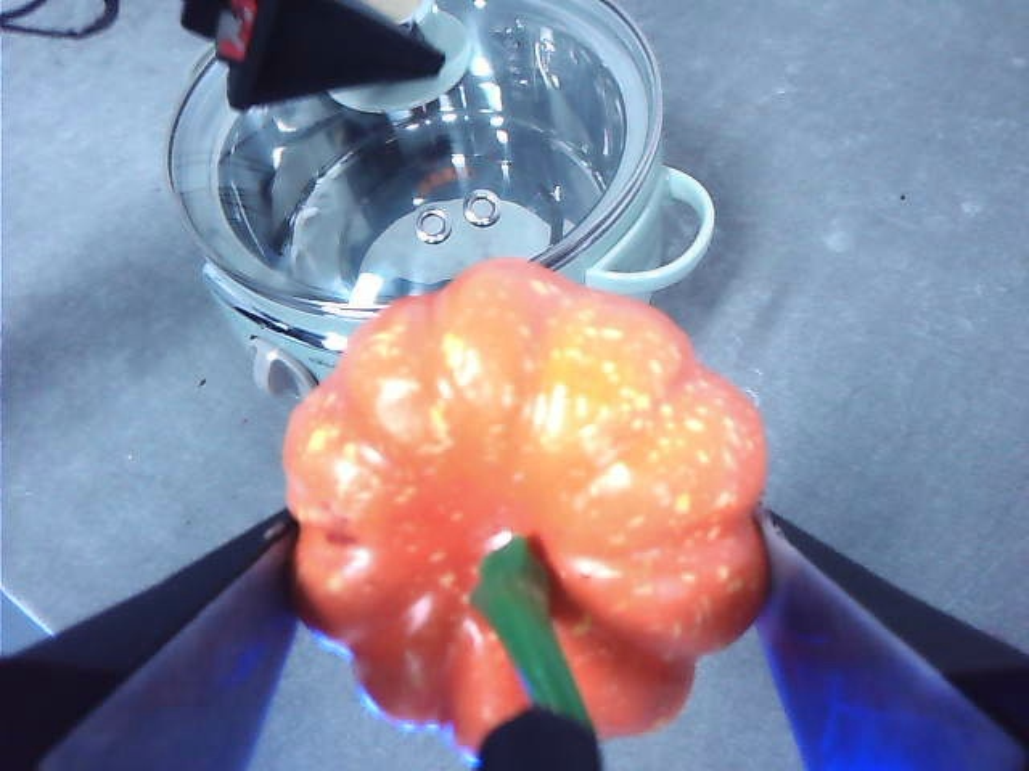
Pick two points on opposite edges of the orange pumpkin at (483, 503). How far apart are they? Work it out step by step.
Real size: about 7.2 cm
Edge pixels: (296, 519), (762, 480)
Size in the image = sqrt((762 - 296)^2 + (519 - 480)^2) = 468 px
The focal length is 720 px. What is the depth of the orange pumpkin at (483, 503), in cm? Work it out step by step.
Distance = focal length * real size / size in the image = 720 * 7.2 / 468 = 11.1 cm
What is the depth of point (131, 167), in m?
0.557
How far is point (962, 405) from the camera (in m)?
0.404
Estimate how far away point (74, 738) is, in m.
0.075
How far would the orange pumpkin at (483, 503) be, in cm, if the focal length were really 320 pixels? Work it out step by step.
Distance = focal length * real size / size in the image = 320 * 7.2 / 468 = 4.9 cm
